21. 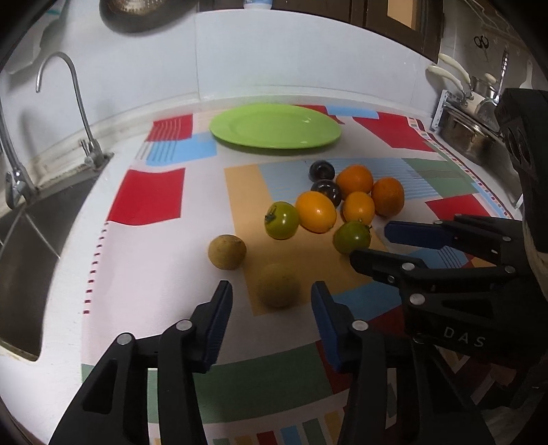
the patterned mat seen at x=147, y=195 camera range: 20.4 centimeters
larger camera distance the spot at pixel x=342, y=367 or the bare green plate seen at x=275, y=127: the bare green plate seen at x=275, y=127
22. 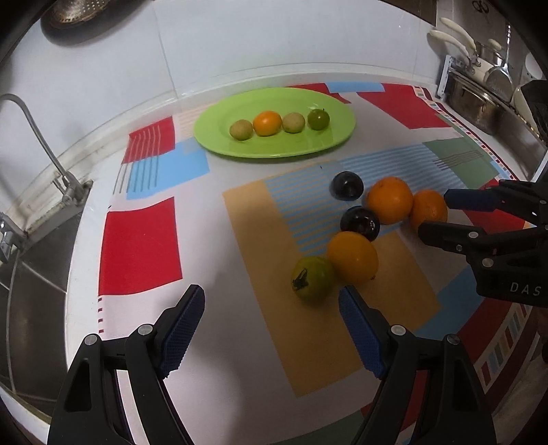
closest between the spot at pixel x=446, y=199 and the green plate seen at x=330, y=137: the spot at pixel x=446, y=199
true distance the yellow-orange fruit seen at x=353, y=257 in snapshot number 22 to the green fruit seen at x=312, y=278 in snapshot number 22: 2.9 centimeters
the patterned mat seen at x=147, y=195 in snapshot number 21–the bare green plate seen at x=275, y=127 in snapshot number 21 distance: 23.5 centimeters
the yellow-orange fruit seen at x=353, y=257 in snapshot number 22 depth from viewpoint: 12.1 centimeters
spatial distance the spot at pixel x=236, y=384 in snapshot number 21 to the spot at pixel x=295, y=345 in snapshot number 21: 4.4 centimeters
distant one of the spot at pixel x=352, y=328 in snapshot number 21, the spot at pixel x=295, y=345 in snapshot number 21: the spot at pixel x=295, y=345 in snapshot number 21
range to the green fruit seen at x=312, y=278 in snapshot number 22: 11.7 centimeters
